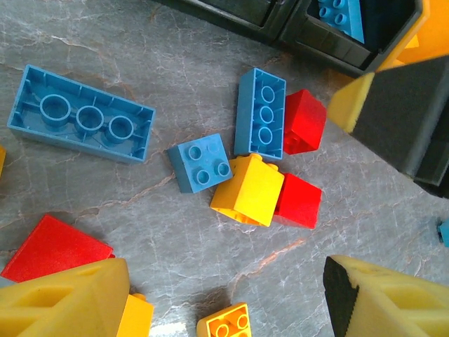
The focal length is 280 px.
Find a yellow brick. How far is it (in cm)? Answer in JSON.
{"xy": [247, 196], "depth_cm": 17.8}
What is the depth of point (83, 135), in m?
0.15
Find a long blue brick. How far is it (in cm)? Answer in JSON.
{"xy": [58, 111], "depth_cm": 14.2}
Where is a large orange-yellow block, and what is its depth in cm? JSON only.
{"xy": [137, 314], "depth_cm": 15.0}
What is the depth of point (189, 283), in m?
0.19
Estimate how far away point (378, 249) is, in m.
0.30
